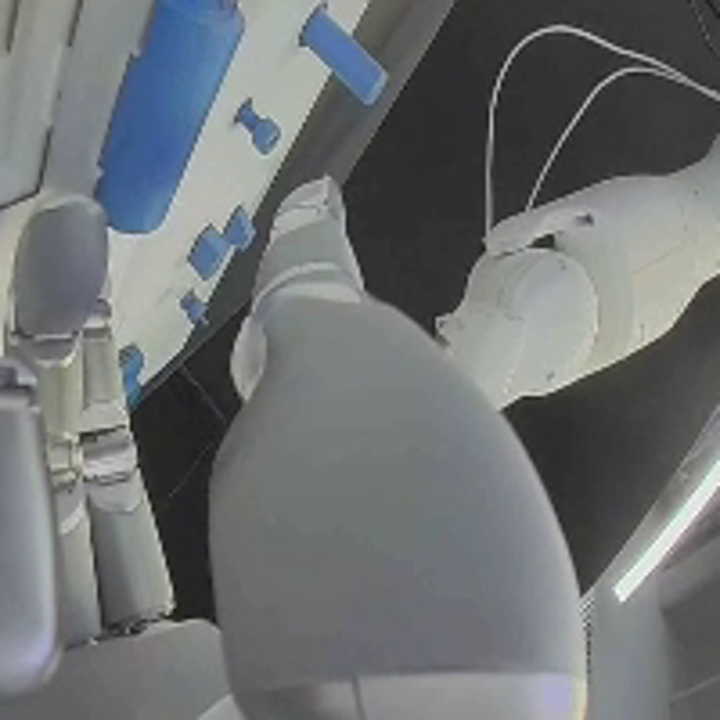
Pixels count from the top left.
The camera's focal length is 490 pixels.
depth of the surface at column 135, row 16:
93 millimetres.
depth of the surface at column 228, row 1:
114 millimetres.
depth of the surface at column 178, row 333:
402 millimetres.
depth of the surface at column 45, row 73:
82 millimetres.
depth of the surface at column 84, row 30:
84 millimetres.
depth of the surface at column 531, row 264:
361 millimetres.
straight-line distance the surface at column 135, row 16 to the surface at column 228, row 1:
30 millimetres.
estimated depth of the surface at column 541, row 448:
1103 millimetres.
